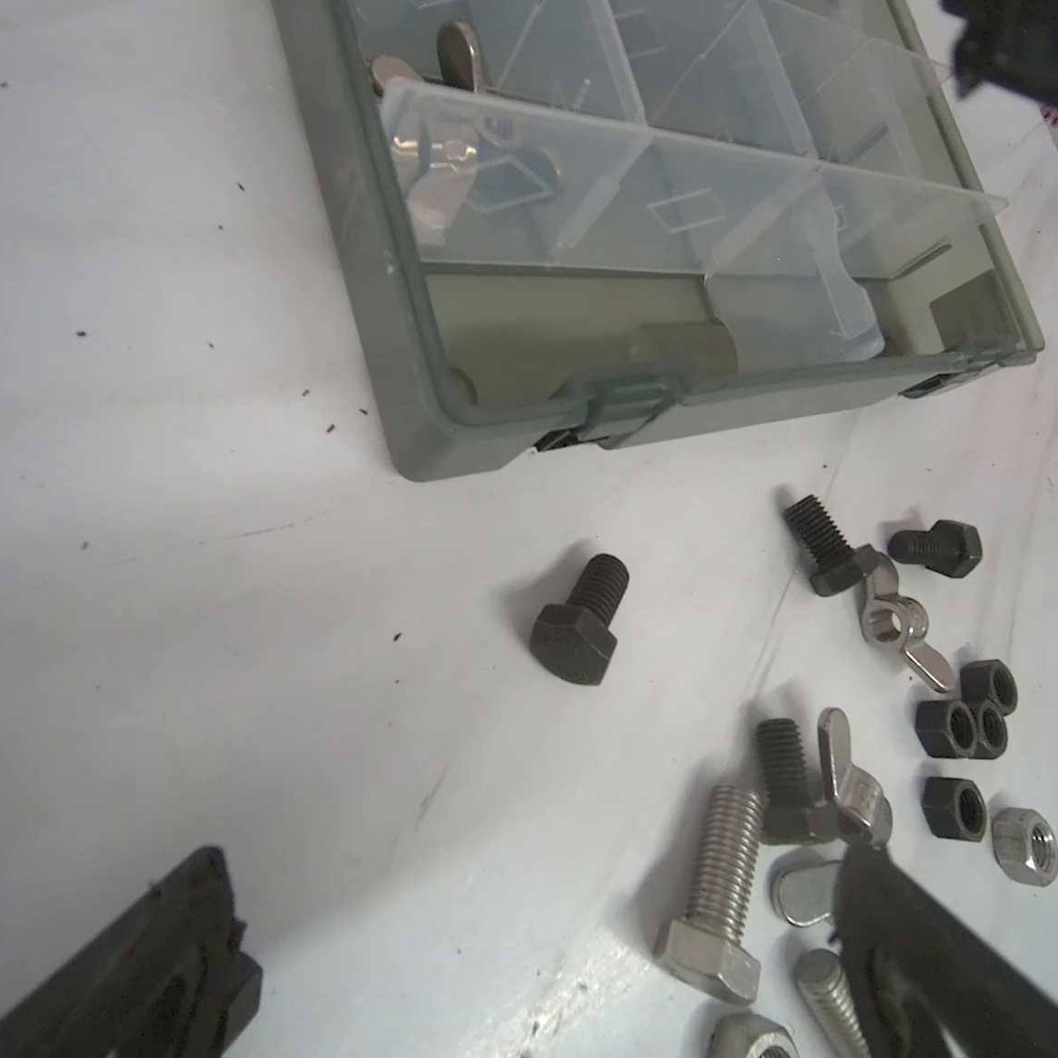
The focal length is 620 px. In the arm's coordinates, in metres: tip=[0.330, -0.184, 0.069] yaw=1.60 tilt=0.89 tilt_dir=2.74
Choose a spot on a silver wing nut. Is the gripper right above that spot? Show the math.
Silver wing nut: pixel (897, 628)
Going straight down, the gripper lands at: (410, 838)
Gap right in the image ≈ 0.188 m
Gap up in the image ≈ 0.060 m
Image right, in the arm's axes = (cos(yaw), sin(yaw)) = (cos(1.60), sin(1.60)) = (-0.029, 1.000)
Image up, in the arm's axes = (-sin(yaw), cos(yaw)) = (-1.000, -0.029)
Move = gap right · image right + gap up · image up = 0.188 · (-0.029, 1.000) + 0.060 · (-1.000, -0.029) = (-0.065, 0.186) m
New position = tip + move = (0.330, -0.184) + (-0.065, 0.186) = (0.265, 0.002) m
Length of the move = √((-0.065)² + 0.186²) = 0.197 m
Lined up (within 0.02 m)? 0.197 ≥ 0.02, so no
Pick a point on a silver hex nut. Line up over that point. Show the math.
Silver hex nut: pixel (1023, 845)
Going straight down, the gripper lands at: (410, 838)
Gap right in the image ≈ 0.247 m
Gap up in the image ≈ -0.017 m
Image right, in the arm's axes = (cos(yaw), sin(yaw)) = (cos(1.60), sin(1.60)) = (-0.029, 1.000)
Image up, in the arm's axes = (-sin(yaw), cos(yaw)) = (-1.000, -0.029)
Move = gap right · image right + gap up · image up = 0.247 · (-0.029, 1.000) + (-0.017) · (-1.000, -0.029) = (0.010, 0.247) m
New position = tip + move = (0.330, -0.184) + (0.010, 0.247) = (0.340, 0.063) m
Length of the move = √(0.010² + 0.247²) = 0.247 m
Lined up before the move (within 0.02 m)? 0.247 ≥ 0.02, so no
